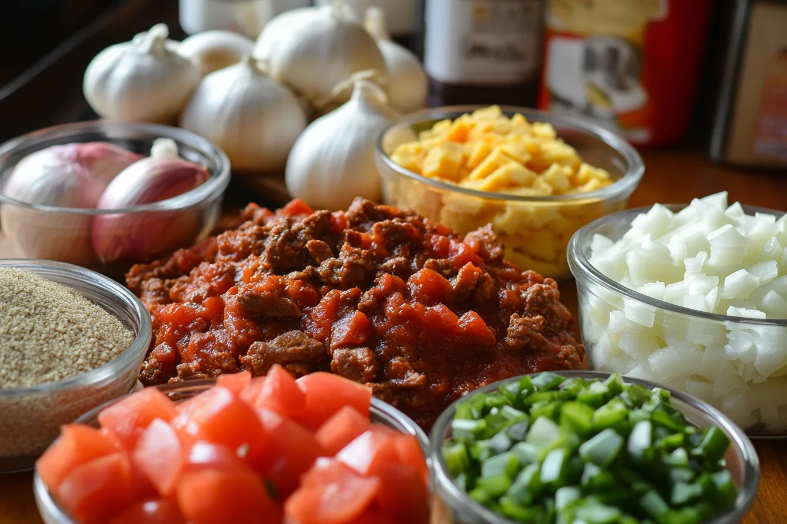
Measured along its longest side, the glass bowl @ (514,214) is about 11.2 cm.
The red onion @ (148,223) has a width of 4.4 cm.
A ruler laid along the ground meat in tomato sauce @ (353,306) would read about 17.3 cm.
